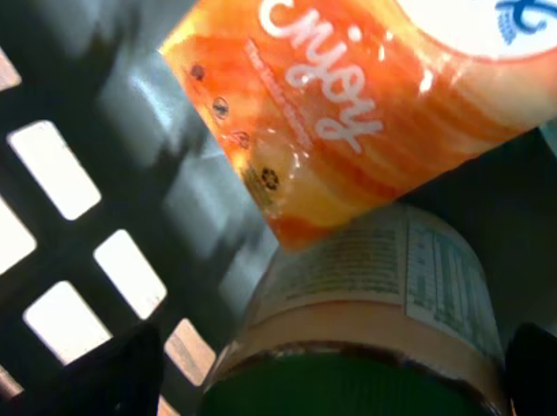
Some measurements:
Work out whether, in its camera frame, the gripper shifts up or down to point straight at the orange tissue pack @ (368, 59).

Up

